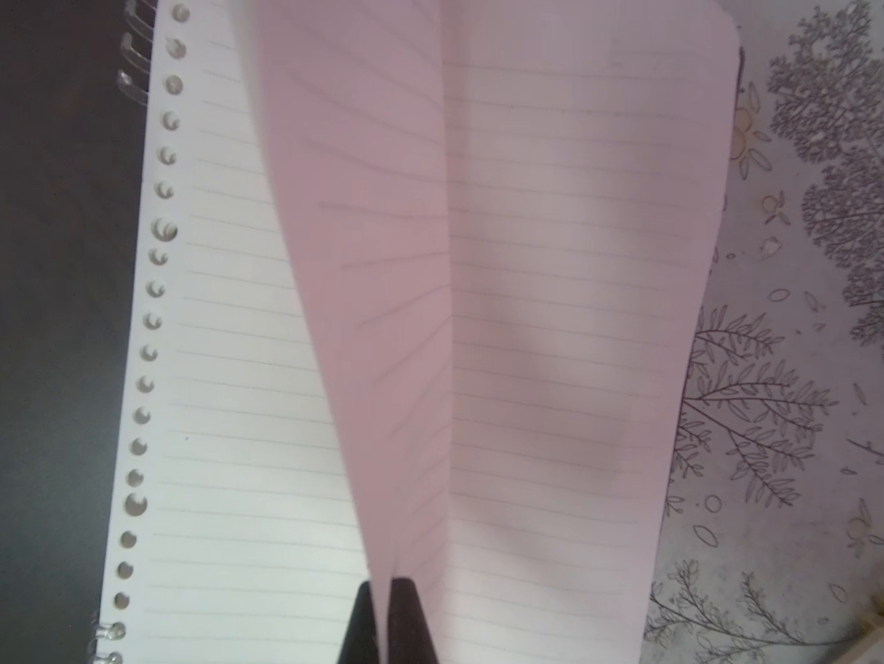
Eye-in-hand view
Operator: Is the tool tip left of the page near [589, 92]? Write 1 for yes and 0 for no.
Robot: 1
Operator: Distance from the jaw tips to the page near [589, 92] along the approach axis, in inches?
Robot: Close to 3.4 in.
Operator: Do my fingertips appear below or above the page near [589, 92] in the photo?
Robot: In the photo, the fingertips are below the page near [589, 92].
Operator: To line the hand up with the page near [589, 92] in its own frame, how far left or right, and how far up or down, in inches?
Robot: Go 2.3 in to the right and 4.0 in up.
